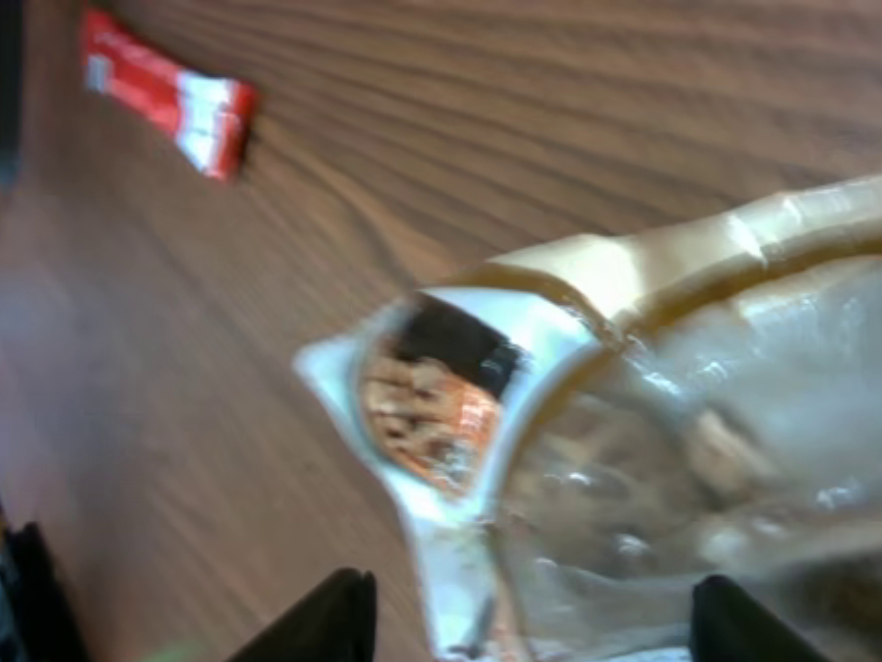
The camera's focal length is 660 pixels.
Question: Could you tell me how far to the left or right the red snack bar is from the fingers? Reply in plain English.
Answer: The left/right displacement of the red snack bar relative to the tool tip is 5 inches to the left.

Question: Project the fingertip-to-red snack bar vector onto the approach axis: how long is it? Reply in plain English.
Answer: Depth-wise, along the approach, the red snack bar lies in front of the fingers by 7 inches.

